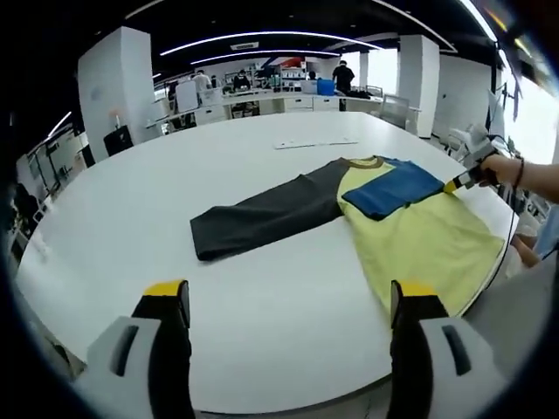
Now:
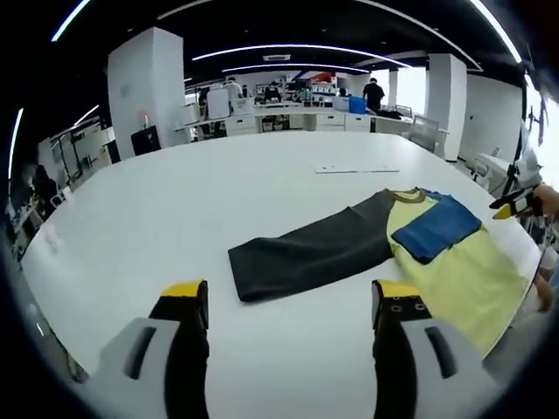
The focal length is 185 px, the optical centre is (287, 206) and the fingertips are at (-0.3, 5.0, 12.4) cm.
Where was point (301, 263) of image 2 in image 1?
[256, 224]
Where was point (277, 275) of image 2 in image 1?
[233, 236]
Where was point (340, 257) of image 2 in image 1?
[292, 216]
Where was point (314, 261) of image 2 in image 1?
[268, 221]
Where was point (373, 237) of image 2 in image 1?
[323, 198]
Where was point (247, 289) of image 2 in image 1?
[205, 249]
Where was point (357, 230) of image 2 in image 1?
[309, 194]
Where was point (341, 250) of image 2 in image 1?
[293, 211]
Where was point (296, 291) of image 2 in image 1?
[251, 248]
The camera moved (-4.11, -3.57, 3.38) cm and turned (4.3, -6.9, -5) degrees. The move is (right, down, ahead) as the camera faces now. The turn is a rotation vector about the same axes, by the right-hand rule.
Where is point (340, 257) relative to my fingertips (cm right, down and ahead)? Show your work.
Same point in image 1: (292, 216)
Lens distortion: too large to triangulate
Estimated depth ≈ 26.1 cm
Right of the camera ≈ 7.8 cm
Down from the camera ≈ 7.5 cm
Offset = (right, down, depth) − fingertips = (7.8, 7.5, 26.1) − (-0.3, 5.0, 12.4) = (8.1, 2.5, 13.7) cm
Between the fingers? no
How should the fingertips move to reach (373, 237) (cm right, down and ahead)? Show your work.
Same point in image 1: (323, 198)
Lens distortion: too large to triangulate
Estimated depth ≈ 29.1 cm
Right of the camera ≈ 14.8 cm
Down from the camera ≈ 5.4 cm
Offset = (right, down, depth) − fingertips = (14.8, 5.4, 29.1) − (-0.3, 5.0, 12.4) = (15.1, 0.4, 16.7) cm
Between the fingers? no
